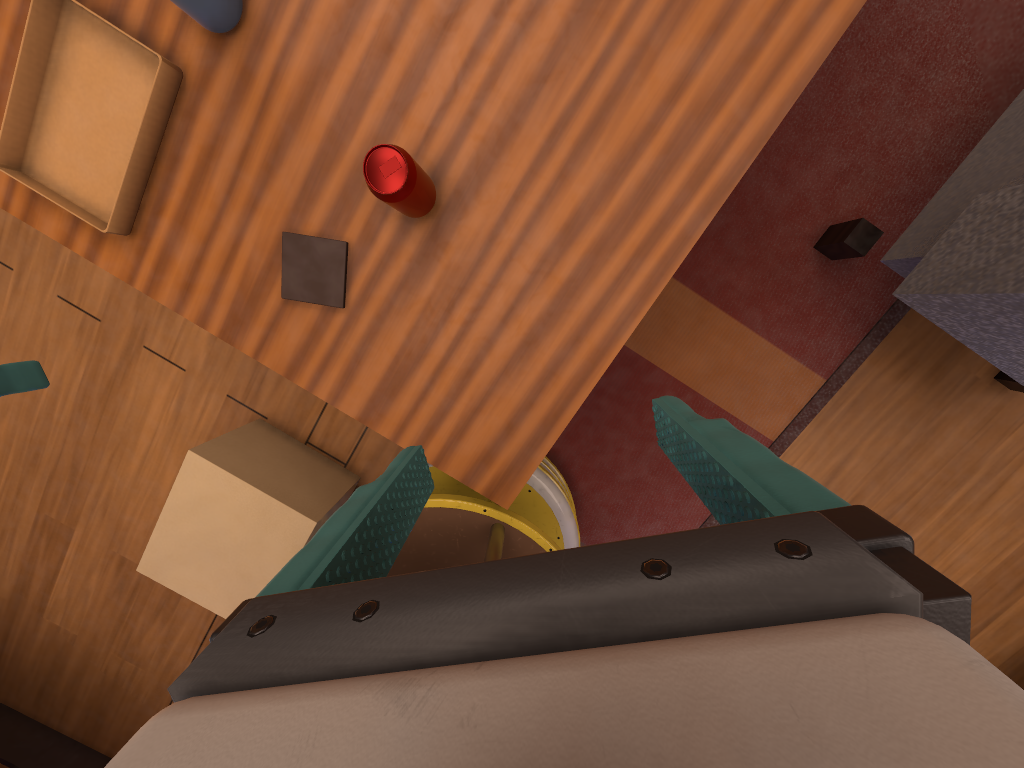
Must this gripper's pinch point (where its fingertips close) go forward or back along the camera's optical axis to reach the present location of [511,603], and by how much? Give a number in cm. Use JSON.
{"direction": "back", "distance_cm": 12.2}

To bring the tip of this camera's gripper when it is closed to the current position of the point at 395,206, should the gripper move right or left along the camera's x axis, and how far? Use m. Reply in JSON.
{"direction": "left", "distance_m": 0.160}

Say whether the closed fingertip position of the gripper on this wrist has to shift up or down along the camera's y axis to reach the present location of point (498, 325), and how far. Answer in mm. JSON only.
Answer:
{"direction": "up", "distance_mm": 120}

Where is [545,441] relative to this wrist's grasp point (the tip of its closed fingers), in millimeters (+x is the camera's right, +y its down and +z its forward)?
(43, 66, 445)

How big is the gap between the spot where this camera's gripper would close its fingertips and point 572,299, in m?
0.43

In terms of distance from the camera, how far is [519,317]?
1.919 feet

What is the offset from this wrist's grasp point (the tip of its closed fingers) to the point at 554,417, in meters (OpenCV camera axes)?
(0.057, 0.025, 0.435)

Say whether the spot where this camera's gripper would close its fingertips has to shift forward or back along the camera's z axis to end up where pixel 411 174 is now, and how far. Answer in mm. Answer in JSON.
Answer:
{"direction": "forward", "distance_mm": 262}

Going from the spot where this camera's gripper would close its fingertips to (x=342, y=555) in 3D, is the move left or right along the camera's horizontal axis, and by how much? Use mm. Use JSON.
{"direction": "left", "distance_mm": 62}

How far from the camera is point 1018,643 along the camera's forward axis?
3.904 ft

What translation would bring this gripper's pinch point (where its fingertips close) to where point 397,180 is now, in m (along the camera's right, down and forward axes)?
(-0.146, -0.267, 0.260)

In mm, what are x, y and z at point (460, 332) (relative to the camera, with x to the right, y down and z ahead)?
(-81, -81, 596)

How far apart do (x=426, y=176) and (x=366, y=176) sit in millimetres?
85

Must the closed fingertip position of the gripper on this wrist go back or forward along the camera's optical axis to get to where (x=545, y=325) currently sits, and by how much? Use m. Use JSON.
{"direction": "forward", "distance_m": 0.402}

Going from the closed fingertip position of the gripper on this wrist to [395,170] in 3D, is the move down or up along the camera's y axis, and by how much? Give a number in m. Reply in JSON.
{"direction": "up", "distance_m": 0.277}

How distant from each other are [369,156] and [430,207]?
11.1cm

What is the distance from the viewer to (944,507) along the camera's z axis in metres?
1.11

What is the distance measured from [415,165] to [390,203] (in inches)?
2.10

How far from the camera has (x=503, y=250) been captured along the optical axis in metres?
0.56

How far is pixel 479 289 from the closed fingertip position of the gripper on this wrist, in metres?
0.44
